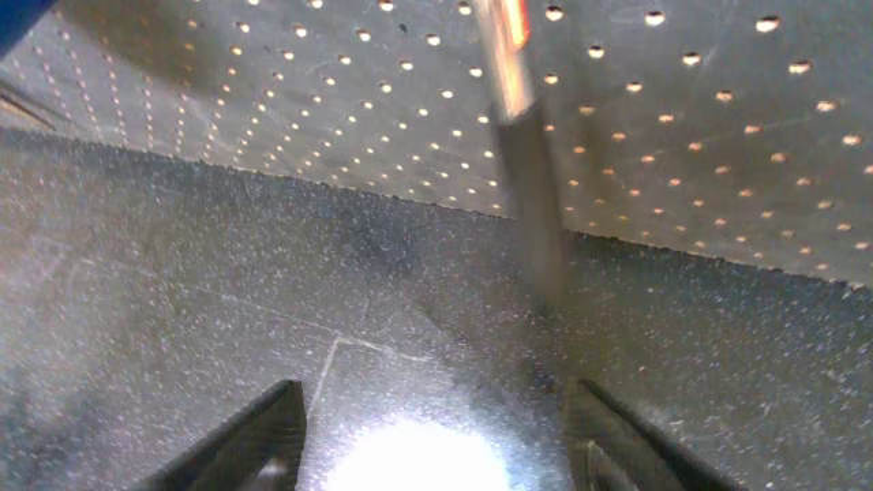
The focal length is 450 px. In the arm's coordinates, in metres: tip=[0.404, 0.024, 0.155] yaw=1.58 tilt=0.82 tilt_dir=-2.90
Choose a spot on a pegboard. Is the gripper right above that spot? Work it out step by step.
Pegboard: pixel (707, 94)
Where the gripper would land: (499, 388)
Error right in the picture: about 0.076 m
Error up in the picture: about 0.086 m
Picture right, in the arm's axes = (cos(yaw), sin(yaw)) = (cos(1.58), sin(1.58)) = (-0.009, 1.000)
Picture up, in the arm's axes = (-sin(yaw), cos(yaw)) = (-1.000, -0.009)
Move = error right * picture right + error up * picture up = 0.076 * (-0.009, 1.000) + 0.086 * (-1.000, -0.009) = (-0.087, 0.075) m
Goal = tip + move = (0.404, 0.024) + (-0.087, 0.075) = (0.317, 0.099) m
Length of the move = sqrt((-0.087)^2 + 0.075^2) = 0.115 m
Lined up (within 0.02 m)? 0.115 >= 0.02, so no
